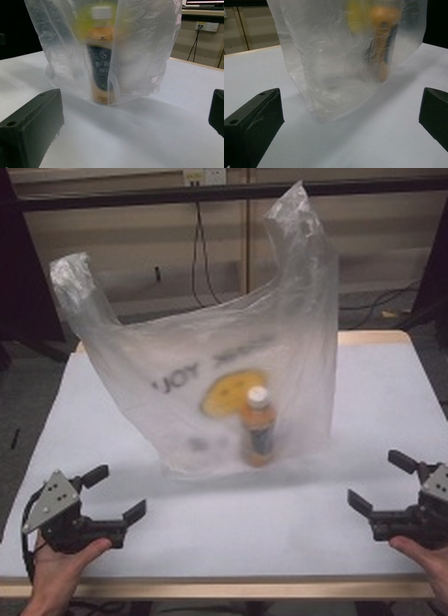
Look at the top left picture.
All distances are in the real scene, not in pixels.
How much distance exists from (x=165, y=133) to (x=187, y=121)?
0.05 metres

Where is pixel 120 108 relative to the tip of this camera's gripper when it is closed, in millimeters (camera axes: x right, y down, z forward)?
(0, 37, 165)

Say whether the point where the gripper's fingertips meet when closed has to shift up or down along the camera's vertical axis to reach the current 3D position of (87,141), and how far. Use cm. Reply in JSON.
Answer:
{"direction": "down", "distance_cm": 7.4}

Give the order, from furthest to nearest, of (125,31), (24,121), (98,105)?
(98,105), (125,31), (24,121)

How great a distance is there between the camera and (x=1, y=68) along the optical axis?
0.46m

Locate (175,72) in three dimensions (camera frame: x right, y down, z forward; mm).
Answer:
(170, -31, 397)

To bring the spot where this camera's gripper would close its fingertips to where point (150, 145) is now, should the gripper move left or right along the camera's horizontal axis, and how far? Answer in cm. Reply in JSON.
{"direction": "right", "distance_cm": 3.7}

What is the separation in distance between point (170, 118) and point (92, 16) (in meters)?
0.20

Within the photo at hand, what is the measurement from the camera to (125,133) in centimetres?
22.2

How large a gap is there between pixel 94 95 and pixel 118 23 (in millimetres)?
139

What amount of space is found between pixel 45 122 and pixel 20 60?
1.733 feet

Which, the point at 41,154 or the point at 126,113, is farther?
the point at 126,113

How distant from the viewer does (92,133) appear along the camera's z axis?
227 mm

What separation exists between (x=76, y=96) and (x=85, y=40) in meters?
0.12

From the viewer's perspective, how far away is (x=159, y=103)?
0.28 m

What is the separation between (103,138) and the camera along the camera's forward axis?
21.7 cm

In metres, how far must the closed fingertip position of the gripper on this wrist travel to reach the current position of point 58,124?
0.05

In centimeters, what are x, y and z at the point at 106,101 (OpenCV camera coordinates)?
(-0.9, 3.3, 28.3)

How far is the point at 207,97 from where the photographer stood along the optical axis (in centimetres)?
28.8

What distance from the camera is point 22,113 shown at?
6.7 cm

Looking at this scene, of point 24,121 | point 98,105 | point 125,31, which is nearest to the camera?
point 24,121

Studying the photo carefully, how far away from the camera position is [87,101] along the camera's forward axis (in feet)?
0.98

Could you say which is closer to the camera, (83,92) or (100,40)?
(100,40)

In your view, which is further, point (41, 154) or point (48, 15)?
point (48, 15)

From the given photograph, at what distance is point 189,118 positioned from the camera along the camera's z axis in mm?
242

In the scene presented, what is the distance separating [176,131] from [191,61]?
143.7 centimetres

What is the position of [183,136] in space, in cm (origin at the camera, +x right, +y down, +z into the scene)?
(10.3, 7.5, 21.2)
